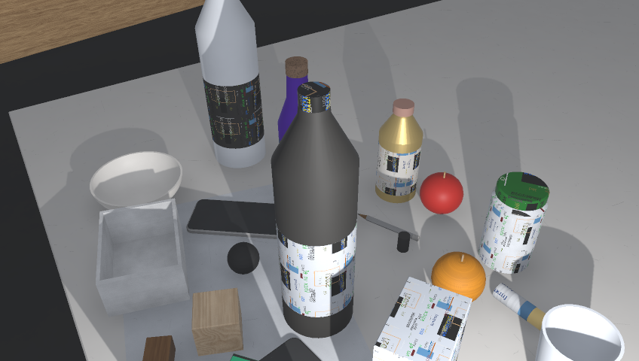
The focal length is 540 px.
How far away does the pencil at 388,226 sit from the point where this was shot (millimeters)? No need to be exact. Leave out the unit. 792
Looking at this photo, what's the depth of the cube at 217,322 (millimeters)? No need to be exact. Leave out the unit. 606
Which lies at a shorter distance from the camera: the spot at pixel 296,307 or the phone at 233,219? spot at pixel 296,307
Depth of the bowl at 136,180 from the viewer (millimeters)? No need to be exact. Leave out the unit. 883
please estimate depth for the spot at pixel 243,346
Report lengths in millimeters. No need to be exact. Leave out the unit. 635
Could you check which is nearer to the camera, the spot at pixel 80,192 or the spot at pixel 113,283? spot at pixel 113,283
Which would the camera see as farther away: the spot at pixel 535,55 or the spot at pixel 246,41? spot at pixel 535,55
